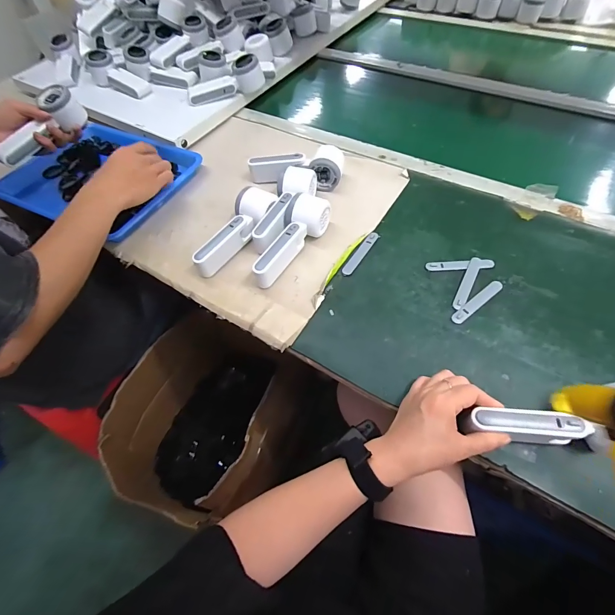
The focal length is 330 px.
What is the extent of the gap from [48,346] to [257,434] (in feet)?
1.418

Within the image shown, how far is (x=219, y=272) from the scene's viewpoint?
0.509 meters

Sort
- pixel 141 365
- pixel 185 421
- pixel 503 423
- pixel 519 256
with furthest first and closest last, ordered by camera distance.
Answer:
pixel 185 421 > pixel 141 365 > pixel 519 256 > pixel 503 423

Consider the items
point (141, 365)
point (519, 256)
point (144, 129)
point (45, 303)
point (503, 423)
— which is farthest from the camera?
point (141, 365)

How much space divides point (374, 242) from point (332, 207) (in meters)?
0.104

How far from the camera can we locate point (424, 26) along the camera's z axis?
1.071 meters

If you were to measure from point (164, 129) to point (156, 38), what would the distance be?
1.064 ft

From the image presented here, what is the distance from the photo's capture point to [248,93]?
74.8cm

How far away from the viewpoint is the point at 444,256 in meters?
0.492

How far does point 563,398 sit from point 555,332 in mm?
227

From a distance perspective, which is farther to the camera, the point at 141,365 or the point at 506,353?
the point at 141,365

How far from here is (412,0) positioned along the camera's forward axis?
1.027 meters

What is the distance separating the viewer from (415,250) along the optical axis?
1.648ft

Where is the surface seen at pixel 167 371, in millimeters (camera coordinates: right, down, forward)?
(-367, 168, 862)

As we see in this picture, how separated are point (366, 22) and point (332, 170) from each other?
0.849 m

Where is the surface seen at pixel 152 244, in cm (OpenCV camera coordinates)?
(-25.8, -10.6, 54.8)

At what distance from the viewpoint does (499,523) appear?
81.5cm

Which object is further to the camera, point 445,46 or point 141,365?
point 445,46

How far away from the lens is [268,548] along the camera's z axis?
1.058 ft

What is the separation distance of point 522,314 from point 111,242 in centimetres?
62.0

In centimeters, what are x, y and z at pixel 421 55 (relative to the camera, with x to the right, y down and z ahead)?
(39.4, -86.9, 113.5)

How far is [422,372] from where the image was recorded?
0.399 meters

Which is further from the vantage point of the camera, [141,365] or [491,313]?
[141,365]
